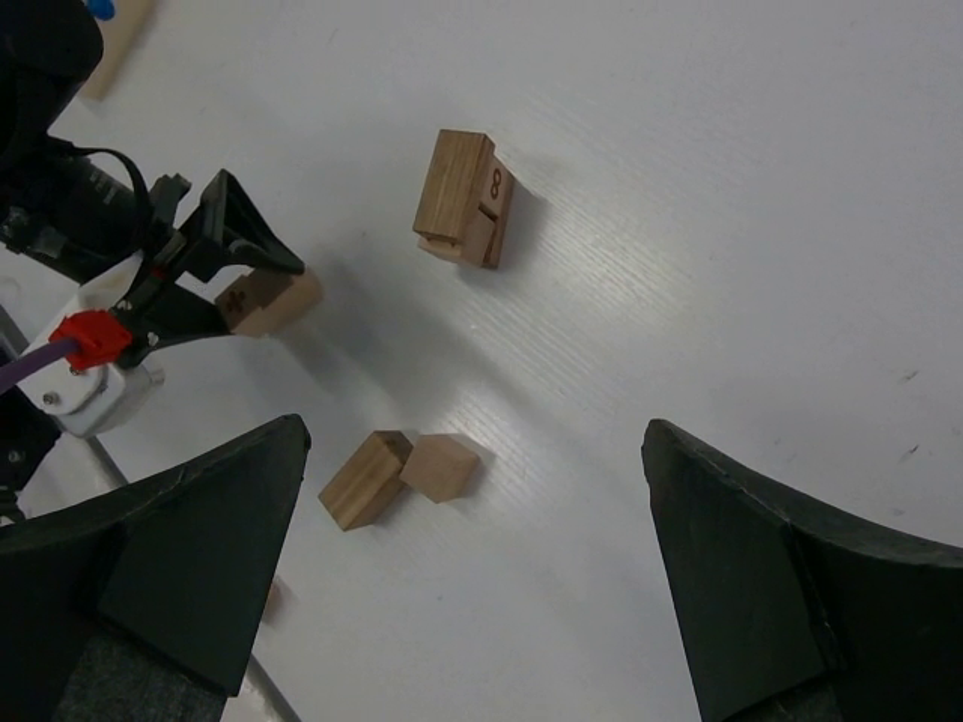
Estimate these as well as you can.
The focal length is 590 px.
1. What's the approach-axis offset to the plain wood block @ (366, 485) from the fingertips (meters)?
0.09 m
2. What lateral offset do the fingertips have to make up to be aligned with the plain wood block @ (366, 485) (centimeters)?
left 7 cm
